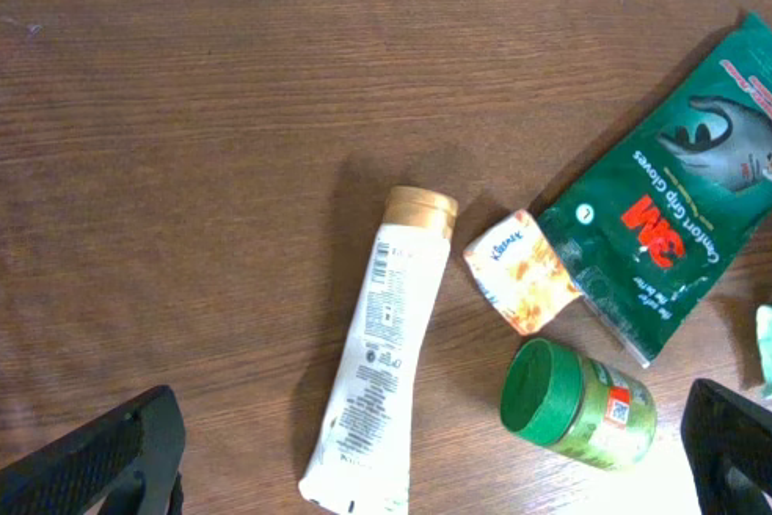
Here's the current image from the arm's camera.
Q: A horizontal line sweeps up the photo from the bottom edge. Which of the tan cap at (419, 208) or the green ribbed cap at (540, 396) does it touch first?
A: The green ribbed cap
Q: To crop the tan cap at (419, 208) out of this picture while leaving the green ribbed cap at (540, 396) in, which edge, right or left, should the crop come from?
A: Left
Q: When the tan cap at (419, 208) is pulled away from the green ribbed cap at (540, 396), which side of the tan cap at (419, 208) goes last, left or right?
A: Right
